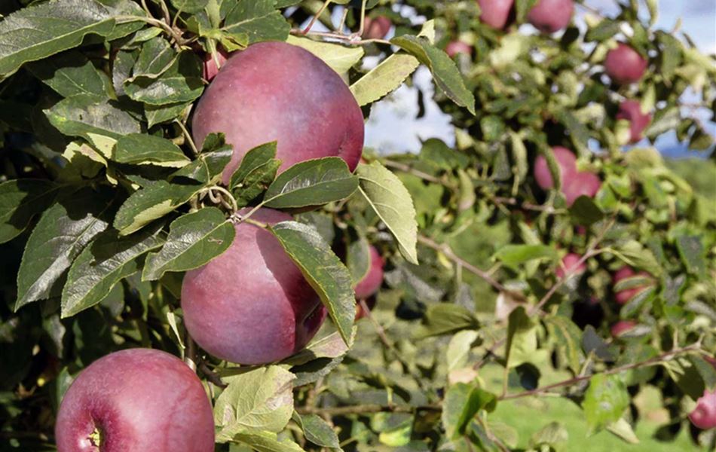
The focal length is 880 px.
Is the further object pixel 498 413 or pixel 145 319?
pixel 498 413

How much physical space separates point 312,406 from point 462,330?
295mm

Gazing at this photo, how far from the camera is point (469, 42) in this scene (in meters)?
2.06

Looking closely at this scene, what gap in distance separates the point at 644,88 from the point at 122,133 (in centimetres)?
178

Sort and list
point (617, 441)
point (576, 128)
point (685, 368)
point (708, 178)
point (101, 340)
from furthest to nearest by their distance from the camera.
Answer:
point (708, 178)
point (617, 441)
point (576, 128)
point (685, 368)
point (101, 340)

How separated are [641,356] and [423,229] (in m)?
0.55

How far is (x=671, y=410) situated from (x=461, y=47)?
3.53 feet

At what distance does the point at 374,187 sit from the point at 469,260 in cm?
595

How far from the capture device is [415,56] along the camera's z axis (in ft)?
2.73

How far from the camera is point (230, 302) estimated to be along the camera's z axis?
739mm

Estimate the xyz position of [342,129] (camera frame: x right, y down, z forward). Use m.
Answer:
(-0.01, -0.09, 0.78)

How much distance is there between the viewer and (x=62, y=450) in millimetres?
735

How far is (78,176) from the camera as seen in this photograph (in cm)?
89

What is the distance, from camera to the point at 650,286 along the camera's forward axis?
1923 millimetres

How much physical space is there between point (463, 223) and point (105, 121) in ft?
4.23

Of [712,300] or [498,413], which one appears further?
[498,413]

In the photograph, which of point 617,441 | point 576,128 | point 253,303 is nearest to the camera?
point 253,303

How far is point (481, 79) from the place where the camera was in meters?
2.01

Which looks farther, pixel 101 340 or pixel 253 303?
pixel 101 340

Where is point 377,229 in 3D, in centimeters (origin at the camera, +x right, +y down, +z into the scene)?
(4, 1, 179)

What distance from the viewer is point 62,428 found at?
73 cm

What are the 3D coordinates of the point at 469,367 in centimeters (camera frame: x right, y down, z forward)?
(18, 23, 144)

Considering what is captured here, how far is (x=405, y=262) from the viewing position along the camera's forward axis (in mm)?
1947
